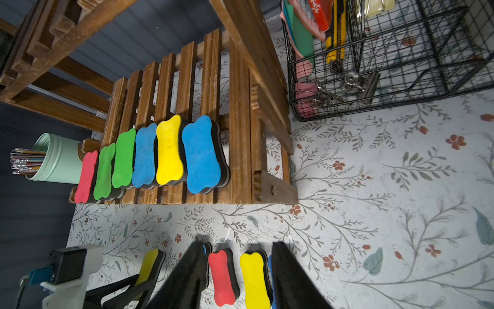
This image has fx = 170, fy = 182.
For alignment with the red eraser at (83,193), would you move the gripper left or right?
Left

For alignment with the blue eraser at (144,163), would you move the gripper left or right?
Left

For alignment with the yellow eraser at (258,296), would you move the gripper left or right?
Right

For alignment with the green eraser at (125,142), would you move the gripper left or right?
Left

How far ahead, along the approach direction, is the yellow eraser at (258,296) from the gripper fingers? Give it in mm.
75 mm

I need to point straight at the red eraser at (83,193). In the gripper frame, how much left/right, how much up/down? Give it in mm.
Left by 224 mm; down by 73 mm

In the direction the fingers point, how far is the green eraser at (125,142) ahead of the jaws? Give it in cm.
14.9 cm

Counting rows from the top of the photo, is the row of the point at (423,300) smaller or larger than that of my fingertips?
Larger

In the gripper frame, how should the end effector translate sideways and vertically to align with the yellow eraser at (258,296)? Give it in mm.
Right by 27 mm; down by 200 mm

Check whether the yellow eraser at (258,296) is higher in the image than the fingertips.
No

